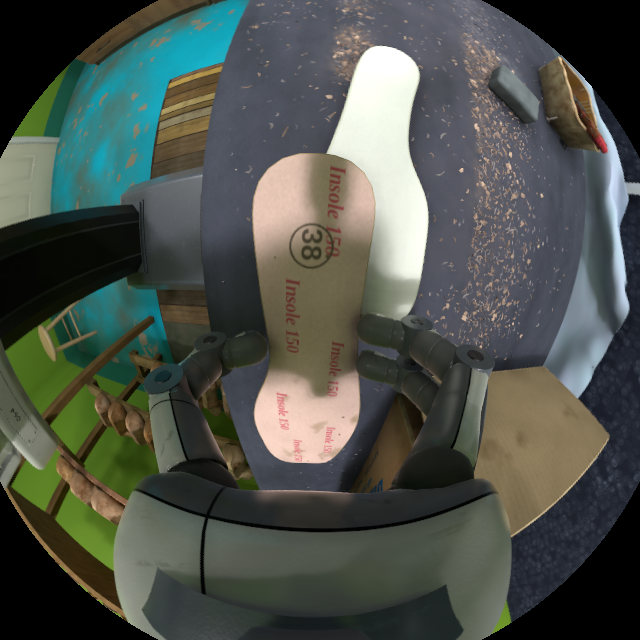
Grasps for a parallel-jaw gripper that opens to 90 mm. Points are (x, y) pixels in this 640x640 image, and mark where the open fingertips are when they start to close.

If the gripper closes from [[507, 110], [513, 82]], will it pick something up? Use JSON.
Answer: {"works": true}

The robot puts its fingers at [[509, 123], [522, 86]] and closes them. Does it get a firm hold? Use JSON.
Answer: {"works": true}

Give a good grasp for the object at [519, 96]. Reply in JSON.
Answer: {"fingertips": [[479, 65], [535, 129]]}

